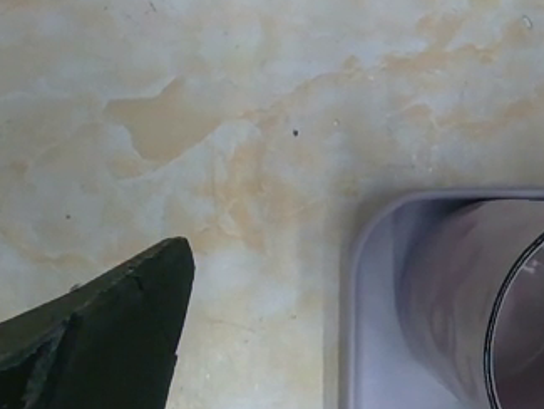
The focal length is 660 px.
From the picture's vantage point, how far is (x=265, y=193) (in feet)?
0.88

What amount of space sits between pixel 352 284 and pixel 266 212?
4.7 centimetres

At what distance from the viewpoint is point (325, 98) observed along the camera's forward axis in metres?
0.27

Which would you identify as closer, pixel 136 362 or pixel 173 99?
pixel 136 362

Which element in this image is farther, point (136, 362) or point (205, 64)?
point (205, 64)

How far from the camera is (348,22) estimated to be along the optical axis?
26.8 centimetres

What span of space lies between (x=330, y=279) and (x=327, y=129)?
62mm

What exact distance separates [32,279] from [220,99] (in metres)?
0.10

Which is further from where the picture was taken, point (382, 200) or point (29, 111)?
point (382, 200)

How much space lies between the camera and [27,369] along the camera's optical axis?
89mm

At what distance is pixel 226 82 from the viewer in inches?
10.31

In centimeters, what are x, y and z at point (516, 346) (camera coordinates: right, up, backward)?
(10.9, -6.3, -28.1)

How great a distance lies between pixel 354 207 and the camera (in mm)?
274

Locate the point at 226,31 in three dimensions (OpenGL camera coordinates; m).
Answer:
(-0.017, 0.068, -0.260)

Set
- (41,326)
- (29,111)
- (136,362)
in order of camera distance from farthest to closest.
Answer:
1. (29,111)
2. (136,362)
3. (41,326)

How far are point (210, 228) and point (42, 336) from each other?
0.552 ft

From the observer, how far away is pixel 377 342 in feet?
0.91

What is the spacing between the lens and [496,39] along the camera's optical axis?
0.916 feet

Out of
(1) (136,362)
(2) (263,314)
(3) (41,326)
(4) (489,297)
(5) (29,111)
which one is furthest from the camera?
(2) (263,314)

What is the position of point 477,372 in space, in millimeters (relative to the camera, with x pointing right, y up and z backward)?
(63, -52, -196)

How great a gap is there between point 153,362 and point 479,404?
0.12 m

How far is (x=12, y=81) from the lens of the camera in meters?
0.25

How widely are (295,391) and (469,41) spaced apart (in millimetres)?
168
